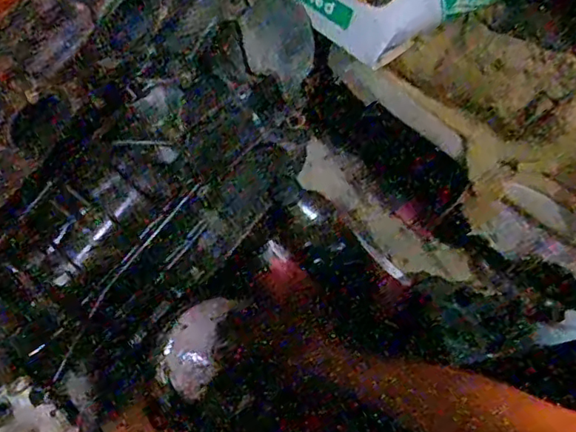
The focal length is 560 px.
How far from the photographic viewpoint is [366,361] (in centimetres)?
70.9

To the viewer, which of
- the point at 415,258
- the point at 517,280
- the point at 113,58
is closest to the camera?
the point at 113,58

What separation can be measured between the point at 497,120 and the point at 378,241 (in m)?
0.344

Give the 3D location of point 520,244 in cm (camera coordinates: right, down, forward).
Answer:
(26.2, 3.6, 68.5)

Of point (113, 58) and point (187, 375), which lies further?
point (187, 375)

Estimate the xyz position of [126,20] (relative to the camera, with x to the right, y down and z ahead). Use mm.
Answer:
(-123, -148, 429)

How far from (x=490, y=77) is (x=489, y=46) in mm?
30

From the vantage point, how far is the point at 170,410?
2.299 feet

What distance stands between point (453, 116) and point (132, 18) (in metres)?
0.351

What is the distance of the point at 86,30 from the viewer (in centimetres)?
40.3

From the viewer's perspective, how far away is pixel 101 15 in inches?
15.99

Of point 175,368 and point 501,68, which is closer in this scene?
point 501,68

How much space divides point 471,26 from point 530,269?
304 millimetres

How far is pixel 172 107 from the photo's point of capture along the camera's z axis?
20.20 inches

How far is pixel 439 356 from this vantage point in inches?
26.69

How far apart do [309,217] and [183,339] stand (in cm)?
23.0

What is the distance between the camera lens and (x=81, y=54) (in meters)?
0.409

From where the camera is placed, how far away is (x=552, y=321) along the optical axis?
74.2 centimetres

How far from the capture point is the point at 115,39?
427 mm

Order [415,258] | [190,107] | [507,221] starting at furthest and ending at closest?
[415,258] → [507,221] → [190,107]

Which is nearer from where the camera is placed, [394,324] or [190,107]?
[190,107]

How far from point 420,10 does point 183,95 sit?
223 mm

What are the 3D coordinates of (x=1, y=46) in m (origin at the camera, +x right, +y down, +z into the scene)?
(-0.190, -0.113, 0.363)
